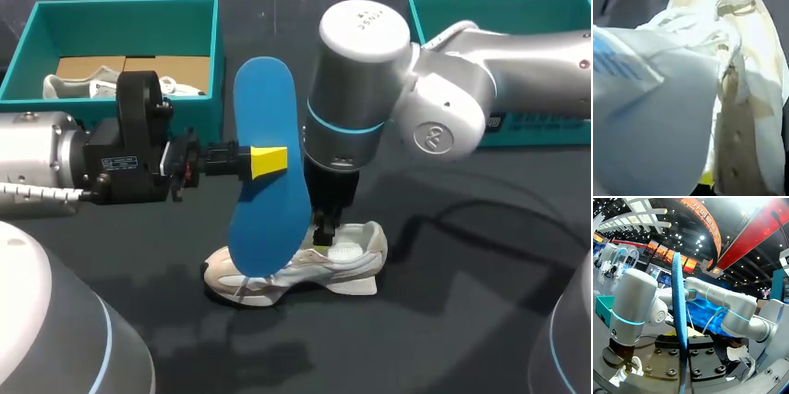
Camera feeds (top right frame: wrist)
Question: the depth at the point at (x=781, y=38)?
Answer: 6.4 in.

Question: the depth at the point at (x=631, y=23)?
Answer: 9.7 in.

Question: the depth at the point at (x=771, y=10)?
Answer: 6.6 in.

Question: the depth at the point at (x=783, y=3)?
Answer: 6.5 in.

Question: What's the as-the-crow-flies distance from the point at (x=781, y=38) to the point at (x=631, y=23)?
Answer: I get 8.0 in.

